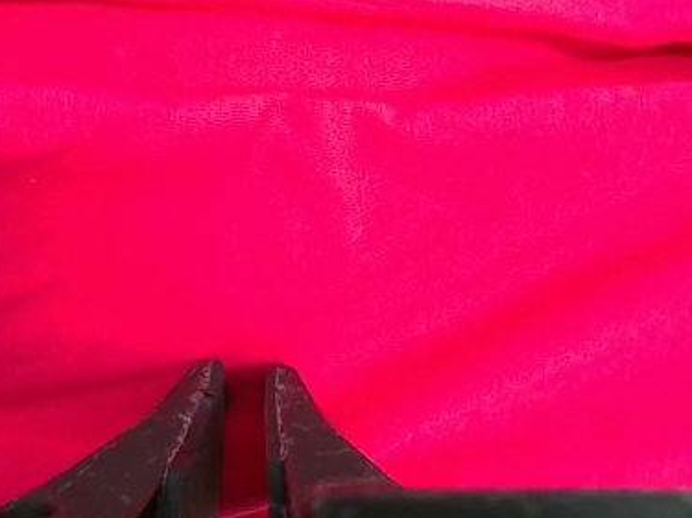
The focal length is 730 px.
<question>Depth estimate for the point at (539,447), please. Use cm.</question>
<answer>It's about 15 centimetres away.</answer>
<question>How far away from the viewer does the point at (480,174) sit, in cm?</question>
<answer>Maybe 15 centimetres.</answer>
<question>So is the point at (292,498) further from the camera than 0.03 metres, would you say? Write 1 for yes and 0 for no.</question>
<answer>1</answer>
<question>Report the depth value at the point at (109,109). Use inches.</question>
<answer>Around 5 inches.</answer>
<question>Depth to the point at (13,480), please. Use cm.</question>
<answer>It's 14 centimetres away.</answer>
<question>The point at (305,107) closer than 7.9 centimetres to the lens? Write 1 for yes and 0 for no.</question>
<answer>0</answer>
